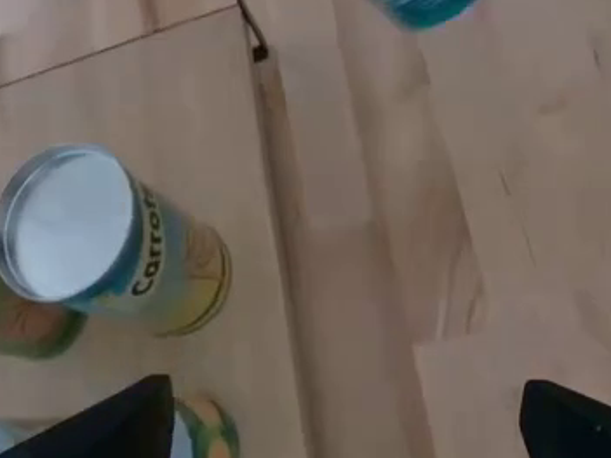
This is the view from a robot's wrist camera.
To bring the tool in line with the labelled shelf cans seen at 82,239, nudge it left.
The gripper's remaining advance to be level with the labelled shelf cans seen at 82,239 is 12.5 cm.
